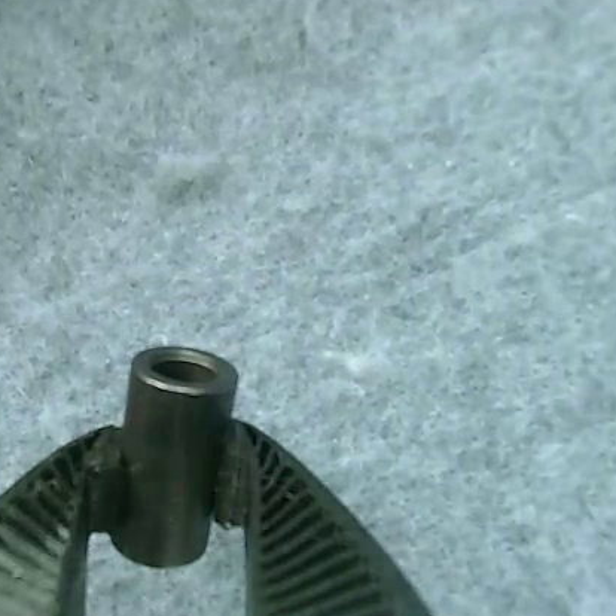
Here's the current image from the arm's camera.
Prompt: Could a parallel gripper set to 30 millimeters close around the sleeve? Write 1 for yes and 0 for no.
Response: 1

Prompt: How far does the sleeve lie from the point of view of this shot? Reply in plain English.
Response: Looks like 102 millimeters.

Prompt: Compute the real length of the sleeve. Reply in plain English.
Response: 37 millimeters or so.

